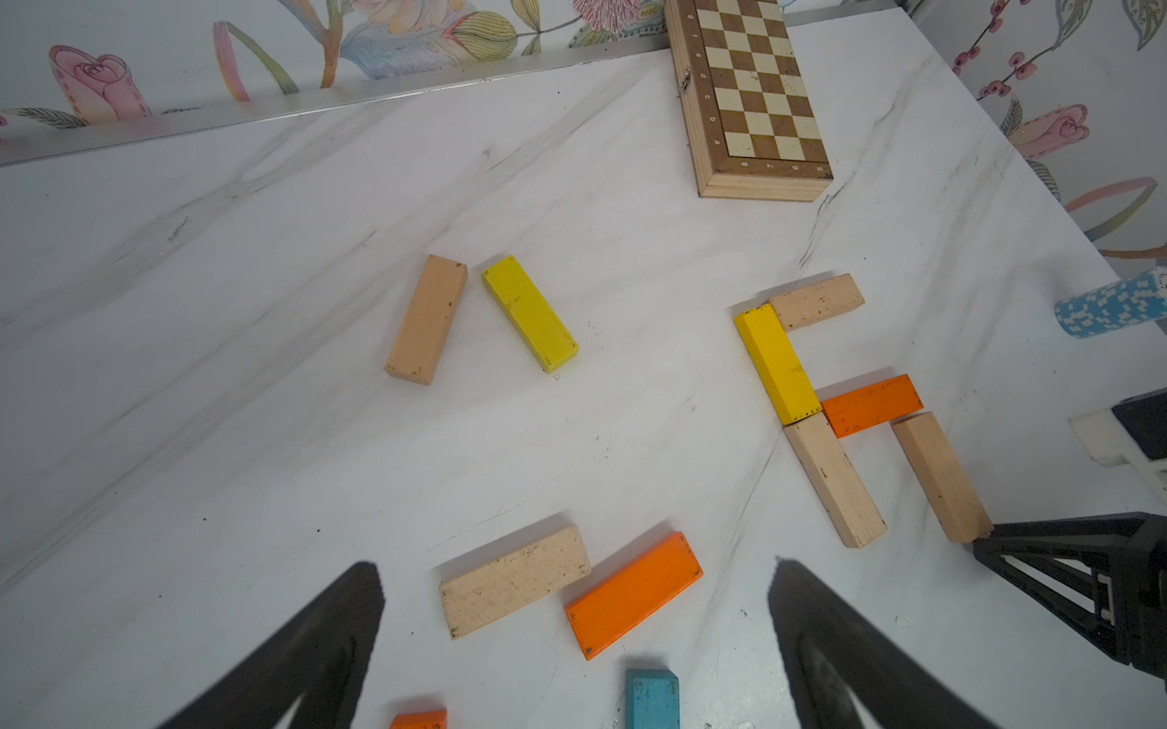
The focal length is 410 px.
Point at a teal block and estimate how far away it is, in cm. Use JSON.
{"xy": [654, 687], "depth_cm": 24.2}
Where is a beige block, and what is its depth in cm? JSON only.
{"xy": [537, 570], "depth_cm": 25.2}
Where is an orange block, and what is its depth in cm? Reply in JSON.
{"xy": [634, 593], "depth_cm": 25.6}
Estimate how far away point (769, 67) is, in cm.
41.0
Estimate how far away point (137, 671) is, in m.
0.22
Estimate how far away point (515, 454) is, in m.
0.28
